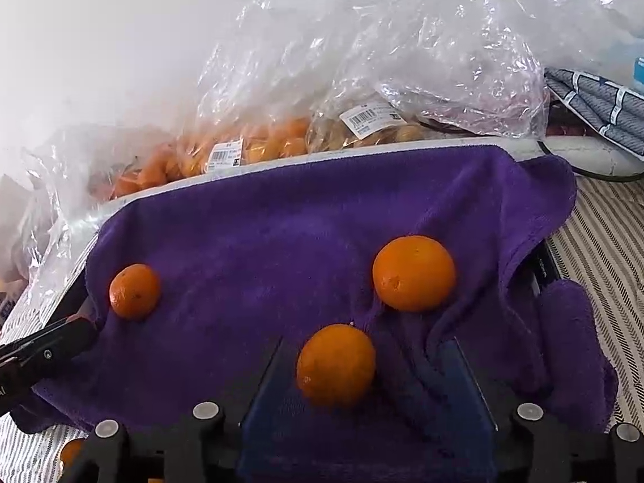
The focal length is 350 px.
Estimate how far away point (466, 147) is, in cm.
22.6
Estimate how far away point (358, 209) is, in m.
0.24
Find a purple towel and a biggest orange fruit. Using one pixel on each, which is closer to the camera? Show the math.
Purple towel: pixel (264, 256), depth ≈ 22.8 cm
Biggest orange fruit: pixel (412, 271), depth ≈ 15.8 cm
Compare the depths: 15.8 < 22.8
Closer to the camera: biggest orange fruit
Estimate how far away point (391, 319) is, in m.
0.17
